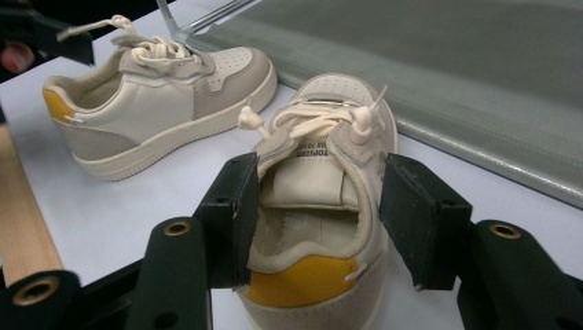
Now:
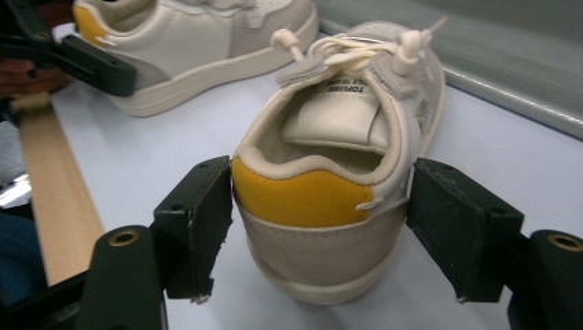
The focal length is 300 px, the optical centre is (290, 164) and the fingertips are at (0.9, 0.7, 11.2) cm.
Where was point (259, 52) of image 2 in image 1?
[222, 112]
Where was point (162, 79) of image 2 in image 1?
[131, 145]
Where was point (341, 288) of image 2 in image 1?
out of view
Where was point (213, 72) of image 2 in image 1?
[180, 133]
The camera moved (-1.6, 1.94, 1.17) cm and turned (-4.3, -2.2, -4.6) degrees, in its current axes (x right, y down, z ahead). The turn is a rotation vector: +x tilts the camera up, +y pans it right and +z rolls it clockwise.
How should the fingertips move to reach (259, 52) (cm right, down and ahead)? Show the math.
In image 1: (222, 112)
Lens distortion: small
Without the rotation = (222, 112) rotated by (4.3, 2.2, 4.6) degrees = (238, 84)
Disparity in y = 84 − 52 = 32 px
Pixels from centre = 84 − 164 = -80 px
Depth = (focal length × move down − pixels from centre × move ahead) ÷ disparity = (300 × 1.94 − (-80) × 1.17) ÷ 32 = (582 − (-93.6)) ÷ 32 = 675.6 ÷ 32 = 21.1 cm
Right of the camera = (x − centre x) × depth ÷ focal length = (259 − 290) × 21.1 ÷ 300 = -2.2 cm
Down from the camera = (y − centre y) × depth ÷ focal length = (52 − 164) × 21.1 ÷ 300 = -7.9 cm
Offset = (right, down, depth) − fingertips = (-2.2, -7.9, 21.1) − (0.9, 0.7, 11.2) = (-3.1, -8.6, 9.9) cm
Between the fingers? no
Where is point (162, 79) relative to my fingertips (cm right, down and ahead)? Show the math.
In image 1: (131, 145)
Lens distortion: small
Without the rotation = (131, 145) rotated by (4.3, 2.2, 4.6) degrees = (147, 111)
Disparity in y = 111 − 79 = 32 px
Pixels from centre = 111 − 164 = -53 px
Depth = (focal length × move down − pixels from centre × move ahead) ÷ disparity = (300 × 1.94 − (-53) × 1.17) ÷ 32 = (582 − (-62.01)) ÷ 32 = 644.01 ÷ 32 = 20.1 cm
Right of the camera = (x − centre x) × depth ÷ focal length = (162 − 290) × 20.1 ÷ 300 = -8.6 cm
Down from the camera = (y − centre y) × depth ÷ focal length = (79 − 164) × 20.1 ÷ 300 = -5.7 cm
Offset = (right, down, depth) − fingertips = (-8.6, -5.7, 20.1) − (0.9, 0.7, 11.2) = (-9.5, -6.4, 8.9) cm
Between the fingers? no
